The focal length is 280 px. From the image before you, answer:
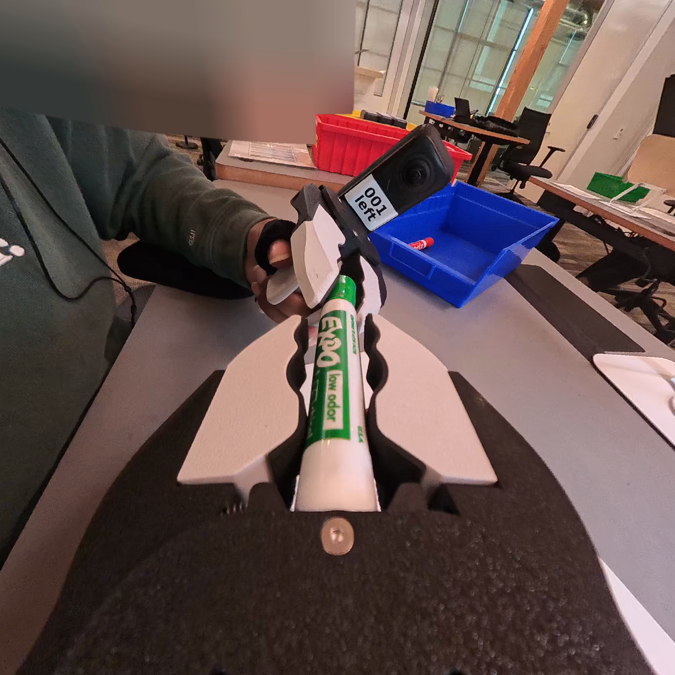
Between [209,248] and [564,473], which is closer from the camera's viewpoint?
[564,473]

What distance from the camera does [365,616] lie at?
0.041 metres

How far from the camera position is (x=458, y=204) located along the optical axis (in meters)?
0.615

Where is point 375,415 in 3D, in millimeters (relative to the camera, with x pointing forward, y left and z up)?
(77, -10, -21)

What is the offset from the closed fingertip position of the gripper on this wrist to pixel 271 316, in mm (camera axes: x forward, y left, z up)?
(98, 57, 10)

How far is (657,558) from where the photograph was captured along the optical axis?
0.700 feet

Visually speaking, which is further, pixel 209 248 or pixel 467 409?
pixel 209 248

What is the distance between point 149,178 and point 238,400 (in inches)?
14.10

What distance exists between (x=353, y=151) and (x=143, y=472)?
83.6cm

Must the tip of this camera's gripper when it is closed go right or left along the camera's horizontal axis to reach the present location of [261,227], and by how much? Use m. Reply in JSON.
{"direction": "left", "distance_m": 0.075}

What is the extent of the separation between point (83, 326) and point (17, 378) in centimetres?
6.1

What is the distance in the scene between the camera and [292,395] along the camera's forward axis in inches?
3.30

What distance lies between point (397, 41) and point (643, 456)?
23.509 feet

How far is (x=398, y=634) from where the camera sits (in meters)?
0.039

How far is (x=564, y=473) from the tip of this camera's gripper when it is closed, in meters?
0.264

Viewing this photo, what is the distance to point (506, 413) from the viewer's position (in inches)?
11.48

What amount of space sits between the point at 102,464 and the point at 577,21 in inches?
285.06

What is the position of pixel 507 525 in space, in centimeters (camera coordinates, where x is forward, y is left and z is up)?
(5.4, -3.3, -3.6)

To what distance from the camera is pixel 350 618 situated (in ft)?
0.134

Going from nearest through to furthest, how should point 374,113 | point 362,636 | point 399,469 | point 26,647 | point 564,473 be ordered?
point 362,636 → point 399,469 → point 26,647 → point 564,473 → point 374,113

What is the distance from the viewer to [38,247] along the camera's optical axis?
18.9 cm

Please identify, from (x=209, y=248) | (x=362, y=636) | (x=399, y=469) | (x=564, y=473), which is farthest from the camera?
(x=209, y=248)

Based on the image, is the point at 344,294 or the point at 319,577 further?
the point at 344,294

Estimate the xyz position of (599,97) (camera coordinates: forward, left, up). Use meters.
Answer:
(3.813, -3.533, 3.235)

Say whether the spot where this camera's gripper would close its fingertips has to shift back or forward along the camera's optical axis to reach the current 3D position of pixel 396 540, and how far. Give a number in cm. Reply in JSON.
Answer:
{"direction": "back", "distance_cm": 9.5}

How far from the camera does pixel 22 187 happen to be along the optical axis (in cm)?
18.9

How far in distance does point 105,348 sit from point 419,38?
7.167m
